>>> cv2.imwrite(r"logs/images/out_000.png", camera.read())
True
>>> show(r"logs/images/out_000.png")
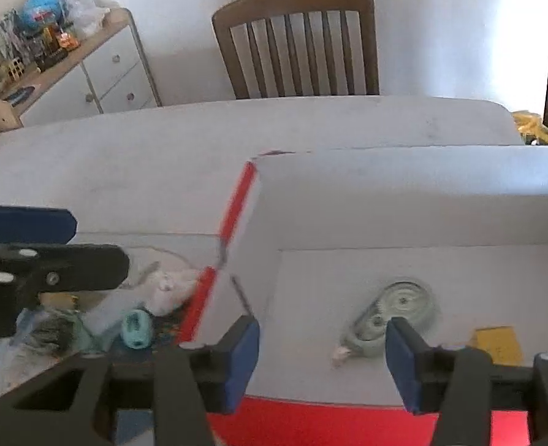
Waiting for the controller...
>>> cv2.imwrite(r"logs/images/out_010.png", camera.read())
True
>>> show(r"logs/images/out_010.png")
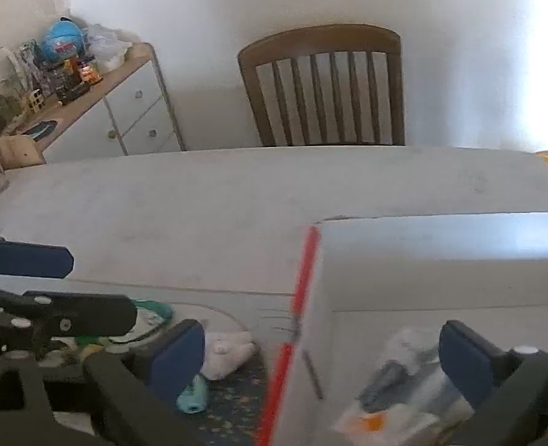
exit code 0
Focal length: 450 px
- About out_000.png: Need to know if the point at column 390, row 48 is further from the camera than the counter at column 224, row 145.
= yes
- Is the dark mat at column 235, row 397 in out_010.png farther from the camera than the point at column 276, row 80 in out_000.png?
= no
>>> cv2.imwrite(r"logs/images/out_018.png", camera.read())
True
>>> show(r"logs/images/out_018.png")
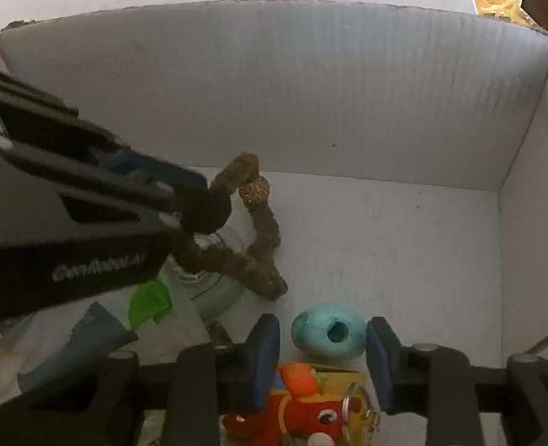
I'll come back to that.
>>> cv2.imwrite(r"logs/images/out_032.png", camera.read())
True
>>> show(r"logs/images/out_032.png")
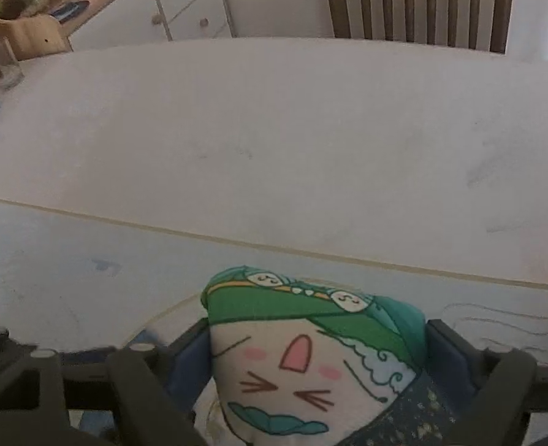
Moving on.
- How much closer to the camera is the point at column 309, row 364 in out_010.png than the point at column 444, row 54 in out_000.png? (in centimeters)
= 88.9
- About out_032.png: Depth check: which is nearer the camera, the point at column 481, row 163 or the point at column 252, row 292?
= point at column 252, row 292
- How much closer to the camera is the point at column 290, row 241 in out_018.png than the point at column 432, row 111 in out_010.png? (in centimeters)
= 105.4
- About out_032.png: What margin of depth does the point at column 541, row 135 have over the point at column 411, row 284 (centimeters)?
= 6.2
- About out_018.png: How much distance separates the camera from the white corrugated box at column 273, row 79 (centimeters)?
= 19.7
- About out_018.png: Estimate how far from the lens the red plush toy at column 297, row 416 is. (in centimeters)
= 14.2
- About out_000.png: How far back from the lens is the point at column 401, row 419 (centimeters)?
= 20.5
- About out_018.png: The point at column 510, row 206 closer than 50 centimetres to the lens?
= yes
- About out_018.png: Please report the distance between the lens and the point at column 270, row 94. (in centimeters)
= 20.6
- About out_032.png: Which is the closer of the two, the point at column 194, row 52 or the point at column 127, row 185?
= point at column 127, row 185
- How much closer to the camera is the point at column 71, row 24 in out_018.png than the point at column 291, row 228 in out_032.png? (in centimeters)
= 14.5
